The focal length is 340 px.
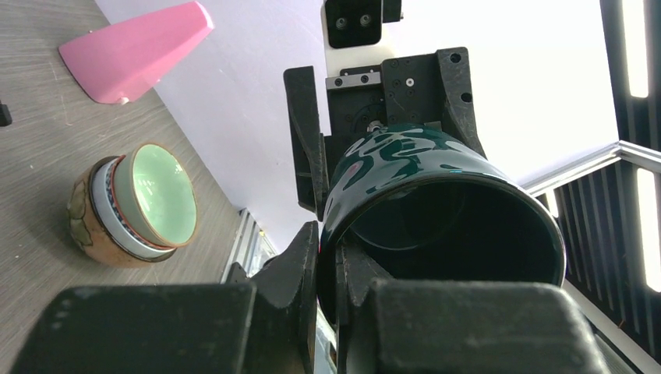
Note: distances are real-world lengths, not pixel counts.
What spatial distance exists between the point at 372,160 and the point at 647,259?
3.173 metres

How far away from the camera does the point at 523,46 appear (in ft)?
2.379

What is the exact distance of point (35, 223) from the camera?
325 mm

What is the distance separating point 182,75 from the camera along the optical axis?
2.279ft

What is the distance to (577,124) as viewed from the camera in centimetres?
81.3

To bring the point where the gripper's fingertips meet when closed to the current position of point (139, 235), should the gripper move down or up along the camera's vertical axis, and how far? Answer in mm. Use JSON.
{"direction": "down", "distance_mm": 29}

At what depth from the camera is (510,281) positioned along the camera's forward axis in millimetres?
143

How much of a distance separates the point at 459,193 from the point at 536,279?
2.24 inches

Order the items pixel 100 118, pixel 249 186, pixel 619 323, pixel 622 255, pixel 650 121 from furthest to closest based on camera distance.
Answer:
pixel 619 323 > pixel 622 255 > pixel 650 121 > pixel 249 186 > pixel 100 118

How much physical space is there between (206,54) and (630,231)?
3255 mm

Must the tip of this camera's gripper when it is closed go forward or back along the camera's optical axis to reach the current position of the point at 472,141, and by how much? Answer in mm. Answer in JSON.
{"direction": "forward", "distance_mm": 46}

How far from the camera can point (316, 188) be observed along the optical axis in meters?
0.194

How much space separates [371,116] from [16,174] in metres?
0.352

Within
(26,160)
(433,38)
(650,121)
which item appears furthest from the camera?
(650,121)

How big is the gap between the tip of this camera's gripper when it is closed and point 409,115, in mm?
129

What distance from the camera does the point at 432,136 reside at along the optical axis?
14.0 cm

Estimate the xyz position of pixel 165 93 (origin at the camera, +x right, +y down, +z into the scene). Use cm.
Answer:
(-34.6, -19.7, 70.3)

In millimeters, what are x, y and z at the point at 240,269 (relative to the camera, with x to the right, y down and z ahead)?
(-176, 160, 659)

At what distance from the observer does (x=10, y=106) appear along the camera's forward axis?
1.175 ft

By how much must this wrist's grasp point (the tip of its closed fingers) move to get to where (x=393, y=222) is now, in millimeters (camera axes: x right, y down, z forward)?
(37, 1, 34)

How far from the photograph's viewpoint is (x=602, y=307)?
3.259 metres

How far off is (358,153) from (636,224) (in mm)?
3271

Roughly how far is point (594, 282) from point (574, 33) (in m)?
3.456

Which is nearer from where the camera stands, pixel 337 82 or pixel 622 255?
pixel 337 82

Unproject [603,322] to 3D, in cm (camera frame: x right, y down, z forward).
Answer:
(264.4, 130.8, 321.8)

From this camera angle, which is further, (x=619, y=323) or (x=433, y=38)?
(x=619, y=323)

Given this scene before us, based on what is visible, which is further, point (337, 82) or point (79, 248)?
point (79, 248)
